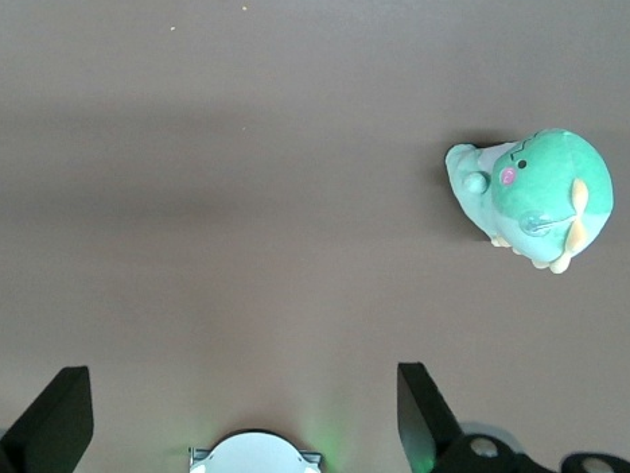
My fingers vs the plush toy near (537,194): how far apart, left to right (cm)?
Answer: 24.1 cm right
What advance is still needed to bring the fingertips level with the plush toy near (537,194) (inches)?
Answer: Approx. 11.6 in
